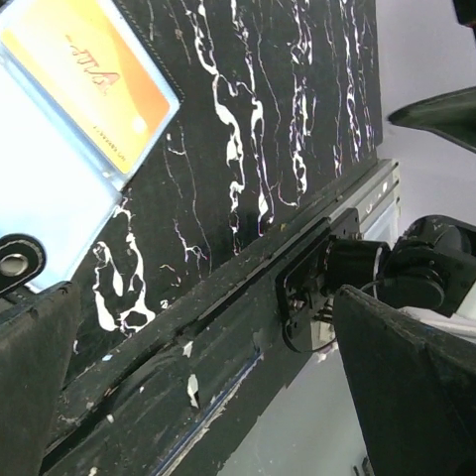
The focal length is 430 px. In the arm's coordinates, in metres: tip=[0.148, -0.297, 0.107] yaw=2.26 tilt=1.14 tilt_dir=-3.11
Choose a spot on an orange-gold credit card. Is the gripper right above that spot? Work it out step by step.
Orange-gold credit card: pixel (65, 42)
Where the gripper would land: (55, 270)
Error right in the picture ≈ 0.006 m
Error up in the picture ≈ 0.106 m
Picture right, in the arm's axes = (cos(yaw), sin(yaw)) = (cos(2.26), sin(2.26)) = (-0.636, 0.772)
Picture up, in the arm's axes = (-sin(yaw), cos(yaw)) = (-0.772, -0.636)
Move = error right · picture right + error up · picture up = 0.006 · (-0.636, 0.772) + 0.106 · (-0.772, -0.636) = (-0.086, -0.063) m
New position = tip + move = (0.148, -0.297) + (-0.086, -0.063) = (0.062, -0.360) m
Distance to move = √((-0.086)² + (-0.063)²) = 0.107 m
Lined up (within 0.02 m)? 0.107 ≥ 0.02, so no
